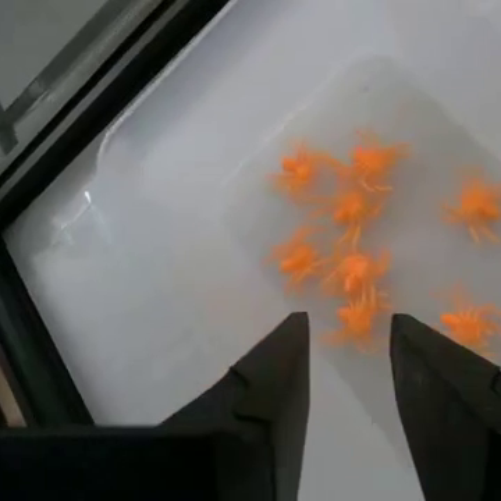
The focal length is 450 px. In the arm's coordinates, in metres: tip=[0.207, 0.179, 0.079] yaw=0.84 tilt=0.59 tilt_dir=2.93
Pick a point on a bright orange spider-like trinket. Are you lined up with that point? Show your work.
Bright orange spider-like trinket: at (356, 273)
Spot straight below the gripper: (399, 330)
Error right in the image ≈ -0.016 m
Error up in the image ≈ 0.024 m
Image right, in the arm's axes = (cos(yaw), sin(yaw)) = (cos(0.84), sin(0.84)) = (0.667, 0.745)
Image up, in the arm's axes = (-sin(yaw), cos(yaw)) = (-0.745, 0.667)
Move = error right * image right + error up * image up = -0.016 * (0.667, 0.745) + 0.024 * (-0.745, 0.667) = (-0.029, 0.004) m
New position = tip + move = (0.207, 0.179) + (-0.029, 0.004) = (0.178, 0.183) m
Distance to move = sqrt((-0.029)^2 + 0.004^2) = 0.029 m
Lined up (within 0.02 m)? 0.029 >= 0.02, so no
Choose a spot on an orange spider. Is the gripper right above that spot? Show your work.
Orange spider: at (295, 255)
Spot straight below the gripper: (399, 330)
Error right in the image ≈ -0.044 m
Error up in the image ≈ 0.033 m
Image right, in the arm's axes = (cos(yaw), sin(yaw)) = (cos(0.84), sin(0.84)) = (0.667, 0.745)
Image up, in the arm's axes = (-sin(yaw), cos(yaw)) = (-0.745, 0.667)
Move = error right * image right + error up * image up = -0.044 * (0.667, 0.745) + 0.033 * (-0.745, 0.667) = (-0.054, -0.011) m
New position = tip + move = (0.207, 0.179) + (-0.054, -0.011) = (0.153, 0.168) m
Distance to move = sqrt((-0.054)^2 + (-0.011)^2) = 0.055 m
Lined up (within 0.02 m)? 0.055 >= 0.02, so no
